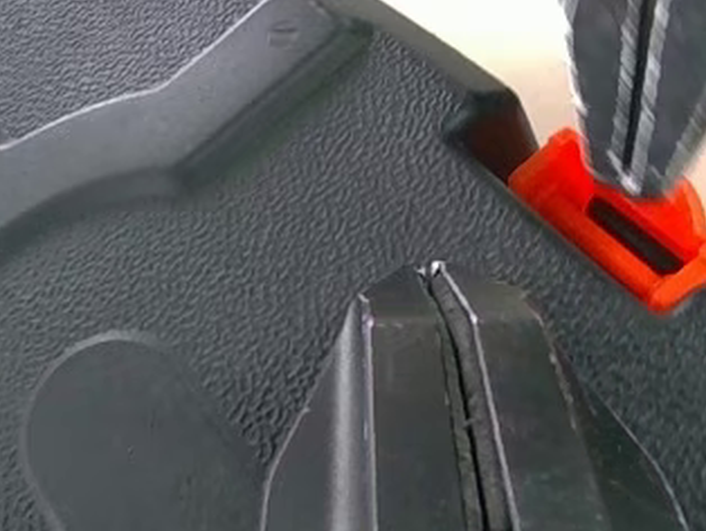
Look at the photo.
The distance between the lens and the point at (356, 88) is 13.6 centimeters.
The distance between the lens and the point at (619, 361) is 10.1 centimeters.
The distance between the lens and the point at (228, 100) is 13.8 centimeters.
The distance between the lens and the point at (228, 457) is 10.7 centimeters.
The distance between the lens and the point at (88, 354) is 12.1 centimeters.
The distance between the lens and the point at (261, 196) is 12.9 centimeters.
